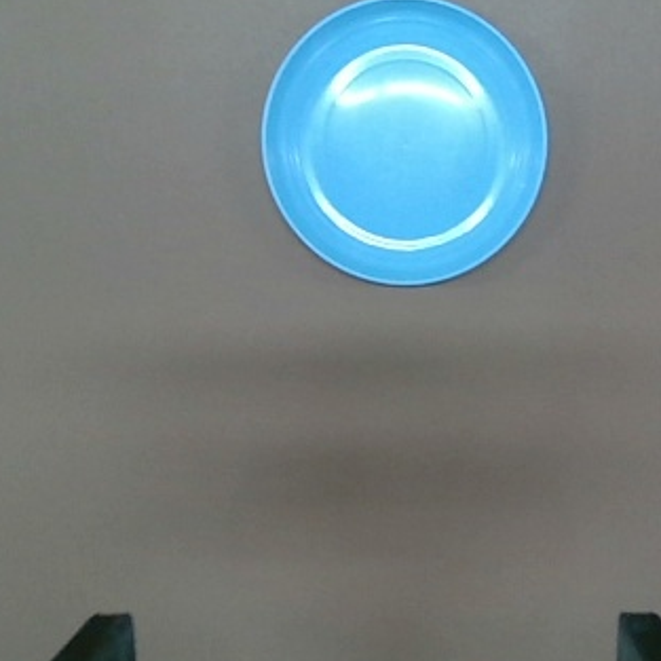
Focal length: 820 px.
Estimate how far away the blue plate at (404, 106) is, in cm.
57.1
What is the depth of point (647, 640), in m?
0.135
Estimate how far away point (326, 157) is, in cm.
58.2
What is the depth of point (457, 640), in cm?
66.9
